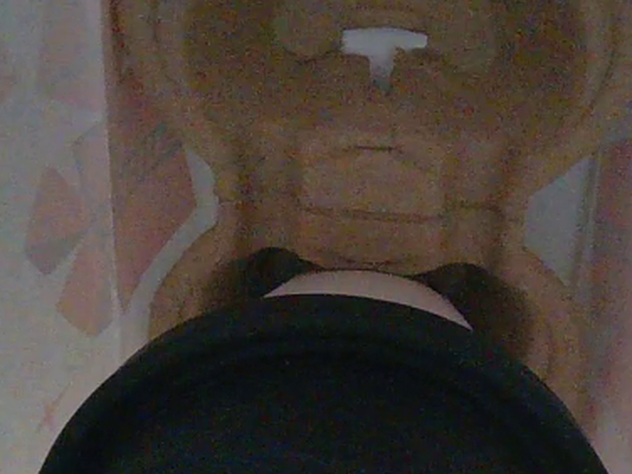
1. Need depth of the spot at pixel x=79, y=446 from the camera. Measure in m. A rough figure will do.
0.09 m.
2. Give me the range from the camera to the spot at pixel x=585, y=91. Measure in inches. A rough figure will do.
5 in.
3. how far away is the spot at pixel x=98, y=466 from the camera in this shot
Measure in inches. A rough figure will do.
4 in.
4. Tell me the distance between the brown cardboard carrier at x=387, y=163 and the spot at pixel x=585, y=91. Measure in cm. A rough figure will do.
4 cm.
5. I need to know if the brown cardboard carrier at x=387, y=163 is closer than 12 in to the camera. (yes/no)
Yes.
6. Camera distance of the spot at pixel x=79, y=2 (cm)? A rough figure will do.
12 cm.
